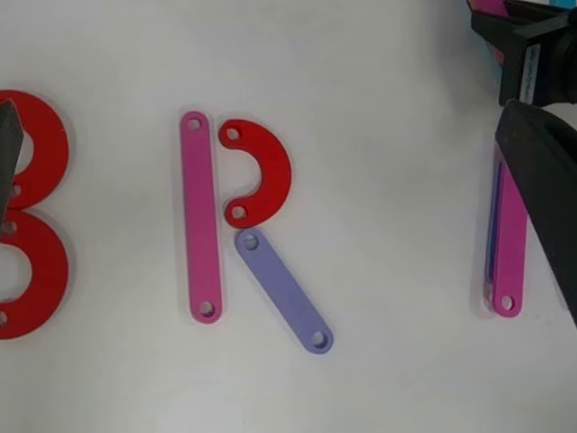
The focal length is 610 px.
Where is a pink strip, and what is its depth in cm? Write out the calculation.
Location: (195, 124)
Edge pixels: (194, 111), (207, 323)
Apparent size = √((207 − 194)² + (323 − 111)²) = 212 px
Actual size ≈ 13.0 cm
Distance = focal length × actual size ÷ apparent size = 610 × 13.0 ÷ 212 = 37.4 cm
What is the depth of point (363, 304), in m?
0.382
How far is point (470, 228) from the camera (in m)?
0.409
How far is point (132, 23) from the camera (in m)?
0.402
